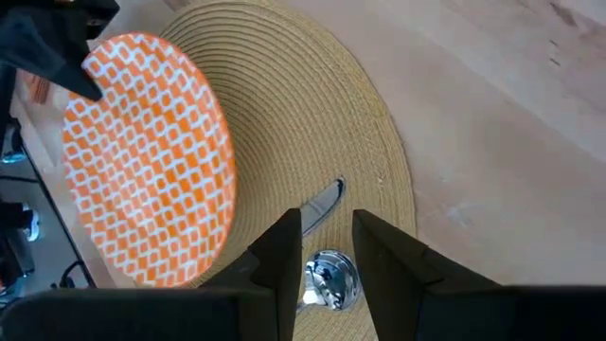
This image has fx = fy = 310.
The fingertips would draw even with the knife blade at pixel (322, 205) after a forward move of 10.7 centimeters.
Along the gripper's pointing direction, the spoon at pixel (326, 278) lies ahead of the fingertips by 7.4 centimeters.
In the gripper frame, the vertical correction needed to align with the spoon at pixel (326, 278) is 8.4 centimeters down.
